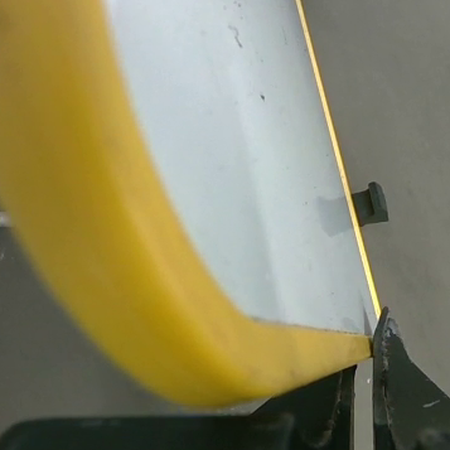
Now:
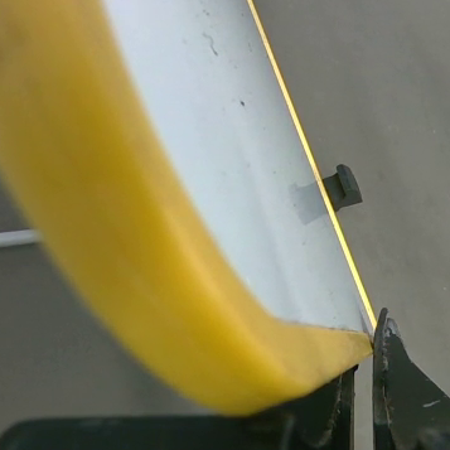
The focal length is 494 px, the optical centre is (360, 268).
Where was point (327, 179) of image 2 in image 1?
[356, 194]
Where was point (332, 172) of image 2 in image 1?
[363, 187]
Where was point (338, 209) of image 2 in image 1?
[364, 224]
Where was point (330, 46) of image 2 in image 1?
[370, 57]
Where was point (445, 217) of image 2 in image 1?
out of view
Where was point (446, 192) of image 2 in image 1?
out of view
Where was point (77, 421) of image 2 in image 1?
on the gripper
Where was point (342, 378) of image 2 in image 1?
on the gripper
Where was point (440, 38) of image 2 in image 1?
out of view
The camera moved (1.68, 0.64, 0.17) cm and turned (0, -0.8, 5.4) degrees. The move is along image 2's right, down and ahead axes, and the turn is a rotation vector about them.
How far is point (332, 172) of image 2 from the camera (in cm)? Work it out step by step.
Same point in image 1: (363, 187)
Lens distortion: small
Without the rotation = (363, 187) rotated by (0, 0.8, -5.4) degrees = (362, 187)
Disparity in x = 362 - 332 = 30 px
Pixels from centre = 362 - 360 = 2 px
Depth = (focal length × move right - pixels from centre × move ahead) / disparity = (494 × 1.68 - 2 × 0.17) / 30 = (829.92 - 0.34) / 30 = 829.58 / 30 = 27.7 cm
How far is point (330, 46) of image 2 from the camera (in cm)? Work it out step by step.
Same point in image 1: (370, 57)
Lens distortion: small
Without the rotation = (370, 57) rotated by (0, 0.8, -5.4) degrees = (357, 57)
Disparity in x = 357 - 330 = 27 px
Pixels from centre = 357 - 360 = -3 px
Depth = (focal length × move right - pixels from centre × move ahead) / disparity = (494 × 1.68 - (-3) × 0.17) / 27 = (829.92 - (-0.51)) / 27 = 830.43 / 27 = 30.8 cm
